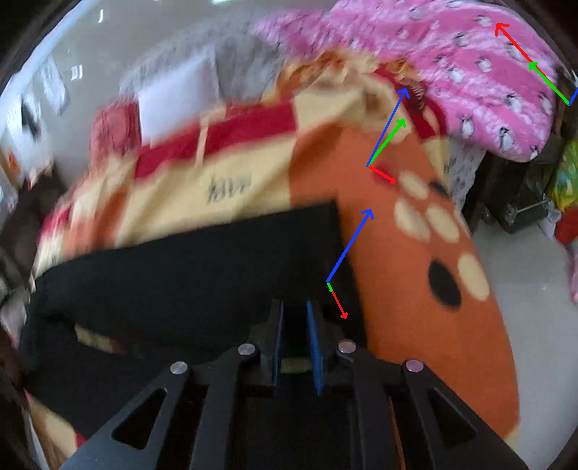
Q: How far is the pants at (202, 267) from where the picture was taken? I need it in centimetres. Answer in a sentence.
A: Judging by eye, the pants at (202, 267) are 14.9 centimeters from the camera.
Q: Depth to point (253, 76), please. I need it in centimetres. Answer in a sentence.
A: The depth of point (253, 76) is 67.4 centimeters.
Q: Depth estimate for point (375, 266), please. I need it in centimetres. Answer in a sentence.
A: Point (375, 266) has a depth from the camera of 12.9 centimeters.
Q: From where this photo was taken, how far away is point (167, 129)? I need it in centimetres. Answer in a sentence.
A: In this image, the depth of point (167, 129) is roughly 63.4 centimeters.
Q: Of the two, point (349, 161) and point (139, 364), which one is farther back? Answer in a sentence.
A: In this photo, of point (349, 161) and point (139, 364), the more distant one is point (349, 161).
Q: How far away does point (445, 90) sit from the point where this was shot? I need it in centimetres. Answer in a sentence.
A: Along the camera's viewing axis, point (445, 90) is 33.7 centimeters out.
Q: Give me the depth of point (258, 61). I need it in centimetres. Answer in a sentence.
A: Point (258, 61) lies at roughly 64.7 centimeters from the camera.
